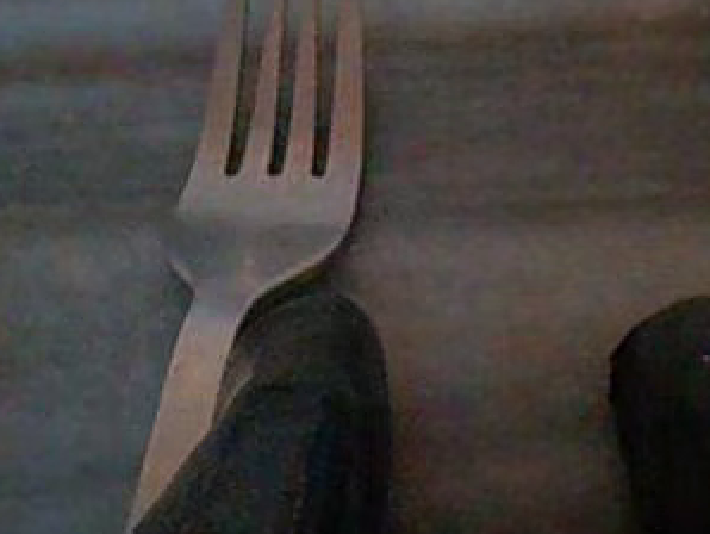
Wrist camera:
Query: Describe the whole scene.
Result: A fork with its tines pointing up the picture rests on a dim, grey-brown surface. One dark, rounded gripper finger overlaps its handle, and another is at the lower right edge. The image is blurry and poorly lit.
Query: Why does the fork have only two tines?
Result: The fork actually has four tines, not two.
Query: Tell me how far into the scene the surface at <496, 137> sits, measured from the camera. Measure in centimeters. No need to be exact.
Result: about 13 cm
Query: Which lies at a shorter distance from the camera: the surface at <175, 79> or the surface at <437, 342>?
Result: the surface at <437, 342>
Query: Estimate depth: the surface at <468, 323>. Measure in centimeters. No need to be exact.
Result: about 11 cm
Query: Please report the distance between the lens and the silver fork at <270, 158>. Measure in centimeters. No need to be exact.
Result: about 13 cm
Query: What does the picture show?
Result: A metal fork lies on a dull grey-brown surface, with dark gripper fingers at the bottom of the view.
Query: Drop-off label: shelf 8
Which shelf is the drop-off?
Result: The drop-off is shelf 8.
